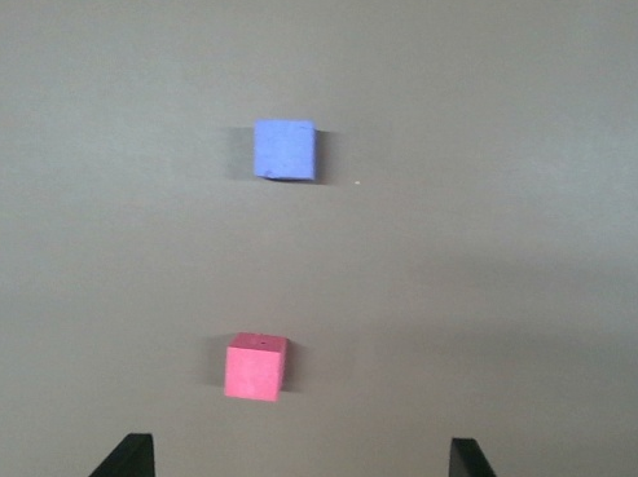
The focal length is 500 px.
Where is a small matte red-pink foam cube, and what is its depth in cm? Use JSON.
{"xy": [256, 356], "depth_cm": 56.4}
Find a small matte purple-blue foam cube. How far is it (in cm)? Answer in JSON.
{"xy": [285, 142], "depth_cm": 52.3}
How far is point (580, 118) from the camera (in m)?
0.573
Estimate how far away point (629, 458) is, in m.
0.636
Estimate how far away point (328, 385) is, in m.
0.626
